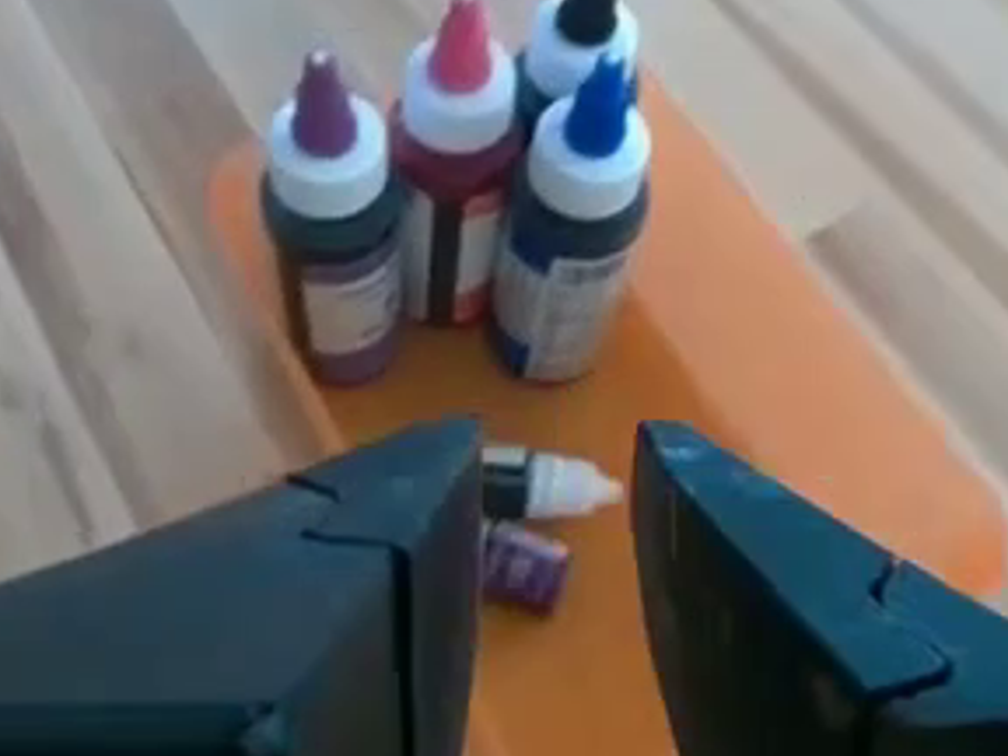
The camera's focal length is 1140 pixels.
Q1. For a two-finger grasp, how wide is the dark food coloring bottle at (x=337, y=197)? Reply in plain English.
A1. Around 0.032 m, I'd say.

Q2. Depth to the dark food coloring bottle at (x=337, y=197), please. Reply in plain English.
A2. 0.258 m, roughly.

